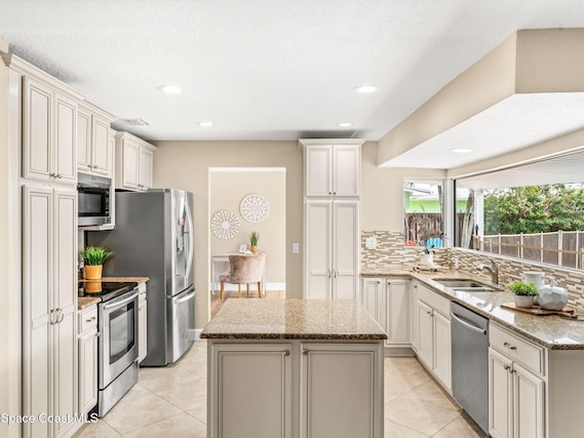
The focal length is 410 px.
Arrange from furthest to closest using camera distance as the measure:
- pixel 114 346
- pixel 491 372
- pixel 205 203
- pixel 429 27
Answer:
pixel 205 203, pixel 114 346, pixel 491 372, pixel 429 27

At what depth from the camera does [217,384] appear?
2.22m

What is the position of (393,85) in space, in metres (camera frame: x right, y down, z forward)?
(0.70, -0.93, 2.87)

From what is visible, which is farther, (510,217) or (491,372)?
(510,217)

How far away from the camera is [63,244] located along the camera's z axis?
103 inches

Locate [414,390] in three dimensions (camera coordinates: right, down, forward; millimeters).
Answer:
(1071, 1503, 3630)

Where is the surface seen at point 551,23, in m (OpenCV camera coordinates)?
(1.19, -0.90, 1.91)

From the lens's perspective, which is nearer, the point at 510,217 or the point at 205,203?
the point at 510,217

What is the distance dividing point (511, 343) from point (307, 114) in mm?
2374

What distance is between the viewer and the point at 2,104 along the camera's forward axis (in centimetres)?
211

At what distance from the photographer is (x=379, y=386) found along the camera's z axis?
2.22 metres

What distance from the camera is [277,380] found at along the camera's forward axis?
7.33ft

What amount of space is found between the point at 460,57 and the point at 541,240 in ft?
5.87

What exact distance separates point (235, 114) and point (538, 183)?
260 cm

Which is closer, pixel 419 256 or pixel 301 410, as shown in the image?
pixel 301 410

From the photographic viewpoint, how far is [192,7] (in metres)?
1.80

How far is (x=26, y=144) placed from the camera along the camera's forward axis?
88.8 inches

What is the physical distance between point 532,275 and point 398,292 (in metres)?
1.66

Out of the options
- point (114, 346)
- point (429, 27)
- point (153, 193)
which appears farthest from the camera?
point (153, 193)

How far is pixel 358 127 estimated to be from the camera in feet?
13.8

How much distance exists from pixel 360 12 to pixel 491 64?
85cm

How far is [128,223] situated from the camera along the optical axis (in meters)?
4.07

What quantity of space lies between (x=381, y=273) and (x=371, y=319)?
1.98m
